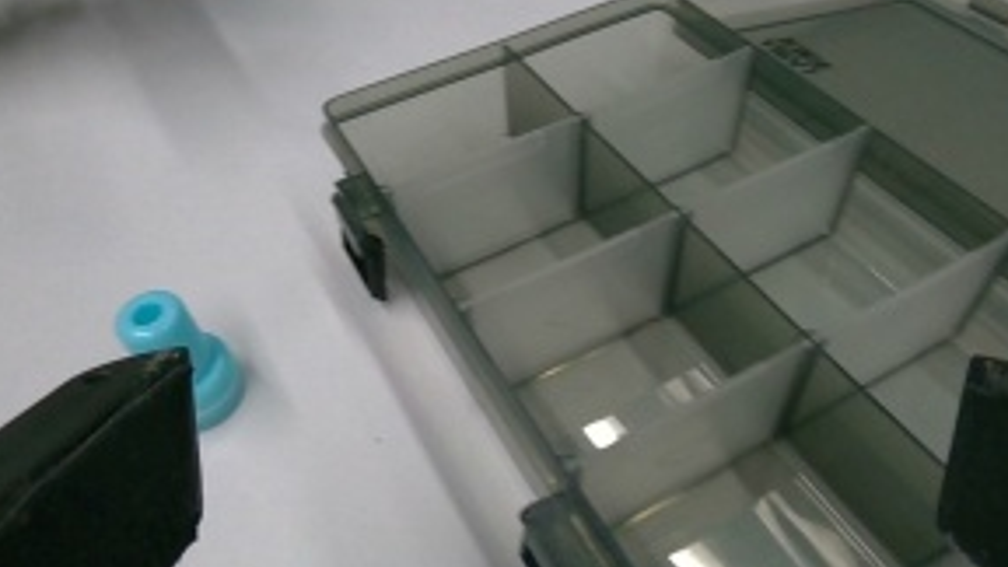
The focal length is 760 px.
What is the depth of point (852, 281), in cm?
22.8
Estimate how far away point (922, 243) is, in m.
0.221
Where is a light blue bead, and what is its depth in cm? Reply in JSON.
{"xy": [155, 323], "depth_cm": 18.9}
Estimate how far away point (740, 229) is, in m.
0.213
